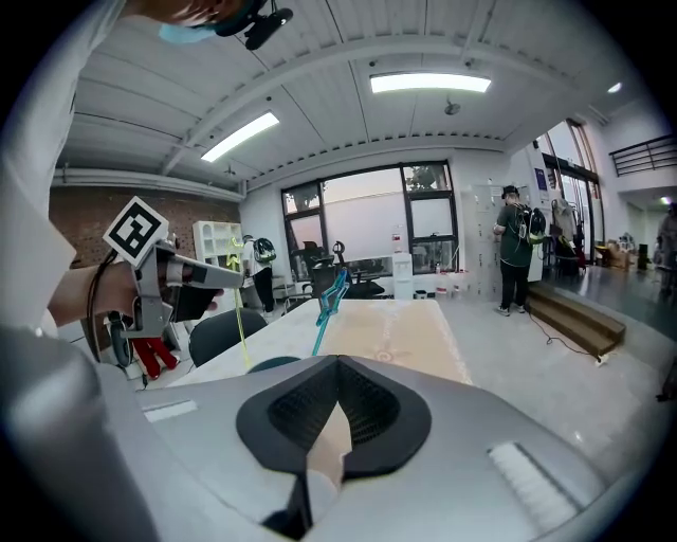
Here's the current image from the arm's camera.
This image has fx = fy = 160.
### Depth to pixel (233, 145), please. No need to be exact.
Somewhere near 1.5 meters.

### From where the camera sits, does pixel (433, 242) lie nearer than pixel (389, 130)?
Nope

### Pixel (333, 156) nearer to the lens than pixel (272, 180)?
Yep

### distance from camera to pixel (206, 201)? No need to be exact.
It's roughly 2.6 meters from the lens.

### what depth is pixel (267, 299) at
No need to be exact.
Roughly 3.0 meters from the viewpoint.

